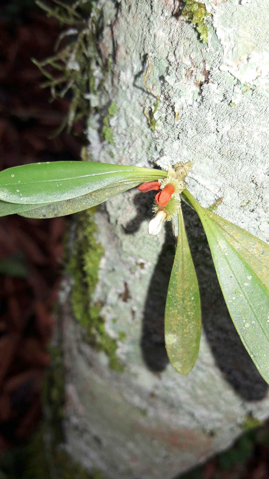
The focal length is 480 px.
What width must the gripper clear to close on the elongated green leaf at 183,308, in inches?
0.6 in.
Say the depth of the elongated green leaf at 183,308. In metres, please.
0.220 m.
